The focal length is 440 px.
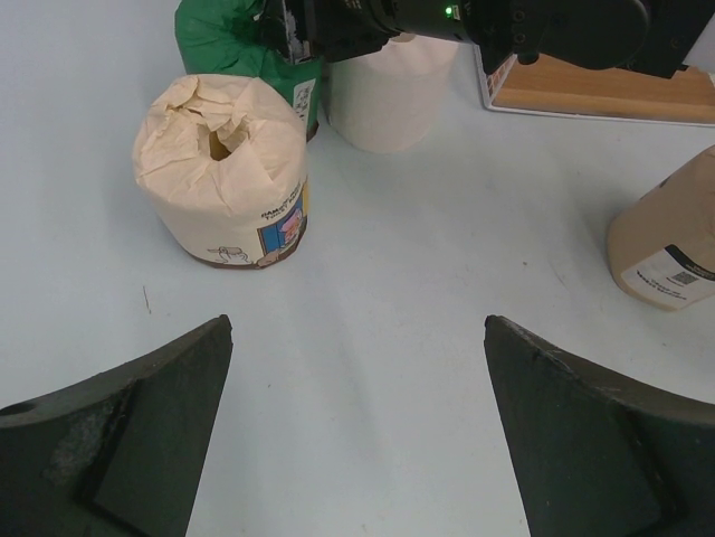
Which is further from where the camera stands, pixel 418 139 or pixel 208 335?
pixel 418 139

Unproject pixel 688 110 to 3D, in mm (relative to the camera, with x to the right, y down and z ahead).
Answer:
(385, -190, 509)

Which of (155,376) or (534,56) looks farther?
(534,56)

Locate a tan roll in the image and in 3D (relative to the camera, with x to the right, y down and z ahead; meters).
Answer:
(669, 246), at (0.252, -0.021, 0.353)

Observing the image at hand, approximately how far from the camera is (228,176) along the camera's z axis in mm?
273

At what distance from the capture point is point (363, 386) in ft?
1.153

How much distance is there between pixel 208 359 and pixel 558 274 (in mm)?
369

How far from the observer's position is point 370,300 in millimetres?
380

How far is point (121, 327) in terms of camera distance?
34.6 centimetres

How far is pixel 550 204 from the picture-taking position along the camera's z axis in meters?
0.444

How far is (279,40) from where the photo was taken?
1.030 ft

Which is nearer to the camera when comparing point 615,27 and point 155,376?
point 155,376

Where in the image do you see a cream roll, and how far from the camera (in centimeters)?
[223,168], 27.4 centimeters

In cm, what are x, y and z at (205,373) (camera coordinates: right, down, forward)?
(-4.5, 2.9, 12.4)

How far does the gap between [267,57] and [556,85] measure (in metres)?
0.347

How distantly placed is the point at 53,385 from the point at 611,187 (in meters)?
0.547

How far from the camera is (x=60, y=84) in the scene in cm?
42.8

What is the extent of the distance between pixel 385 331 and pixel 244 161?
0.181 meters

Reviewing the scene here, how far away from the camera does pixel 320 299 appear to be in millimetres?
375
